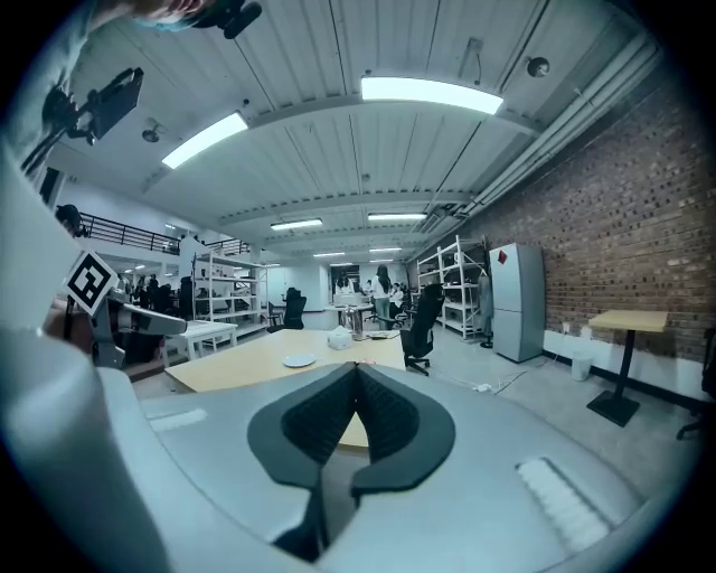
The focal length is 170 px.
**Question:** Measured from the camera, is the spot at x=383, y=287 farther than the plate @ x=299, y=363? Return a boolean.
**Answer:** True

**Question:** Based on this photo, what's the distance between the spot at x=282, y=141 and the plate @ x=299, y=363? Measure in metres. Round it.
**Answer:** 2.3

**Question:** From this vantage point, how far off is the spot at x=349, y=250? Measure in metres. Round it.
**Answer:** 5.2

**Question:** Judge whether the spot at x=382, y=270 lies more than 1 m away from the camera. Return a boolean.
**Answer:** True

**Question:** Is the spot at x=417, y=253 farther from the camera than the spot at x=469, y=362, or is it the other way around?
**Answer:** spot at x=417, y=253

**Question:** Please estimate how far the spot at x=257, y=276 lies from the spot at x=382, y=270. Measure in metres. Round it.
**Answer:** 3.6

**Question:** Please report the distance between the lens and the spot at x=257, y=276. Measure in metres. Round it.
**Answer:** 4.5

